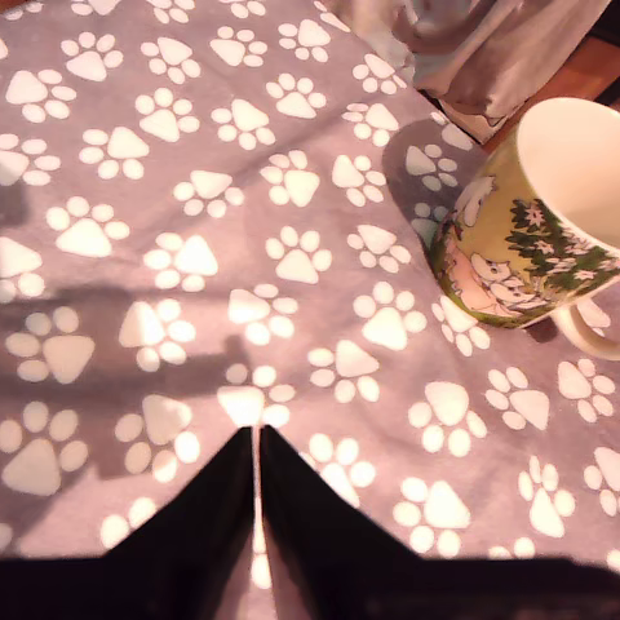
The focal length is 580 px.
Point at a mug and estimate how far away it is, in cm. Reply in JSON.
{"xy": [541, 231], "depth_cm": 23.1}
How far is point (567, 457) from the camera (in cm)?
26.5
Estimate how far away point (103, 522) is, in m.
0.209
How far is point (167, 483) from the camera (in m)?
0.220
